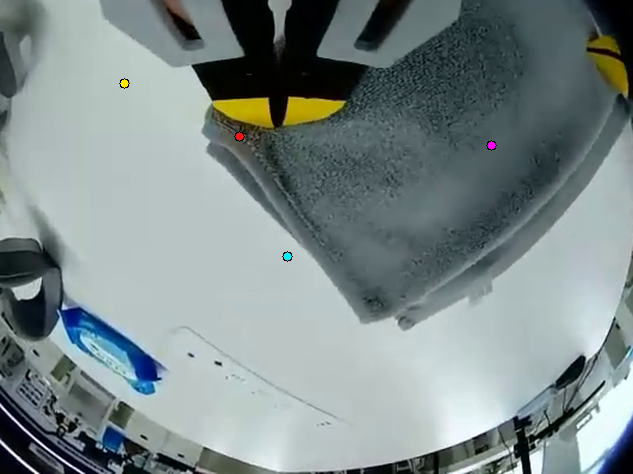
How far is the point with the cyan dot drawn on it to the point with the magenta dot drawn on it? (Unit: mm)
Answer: roughly 144 millimeters
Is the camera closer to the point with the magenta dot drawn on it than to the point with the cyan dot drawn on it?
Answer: Yes.
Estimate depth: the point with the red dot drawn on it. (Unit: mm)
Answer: Roughly 110 millimeters.
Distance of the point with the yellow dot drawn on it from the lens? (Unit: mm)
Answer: Estimated at 105 millimeters.
